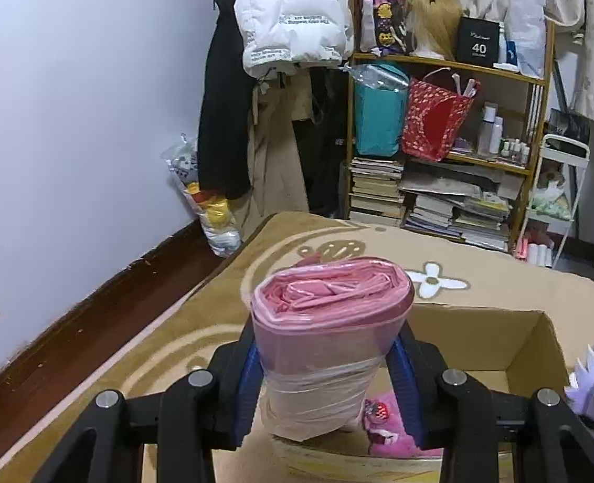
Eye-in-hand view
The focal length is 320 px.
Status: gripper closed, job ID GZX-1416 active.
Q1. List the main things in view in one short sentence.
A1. In view are a gripper, a wrapped pink bundle, an open cardboard box, a patterned blanket, hanging clothes, and shelves with bags, bottles and stacked papers.

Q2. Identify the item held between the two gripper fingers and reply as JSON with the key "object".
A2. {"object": "folded pink plastic in a clear wrapper"}

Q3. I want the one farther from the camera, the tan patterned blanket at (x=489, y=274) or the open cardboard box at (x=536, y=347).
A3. tan patterned blanket

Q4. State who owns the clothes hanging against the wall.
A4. I can't tell from the photo who owns those clothes.

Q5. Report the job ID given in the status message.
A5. The job ID is GZX-1416.

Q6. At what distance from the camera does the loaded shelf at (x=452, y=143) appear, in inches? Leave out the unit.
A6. 37.8

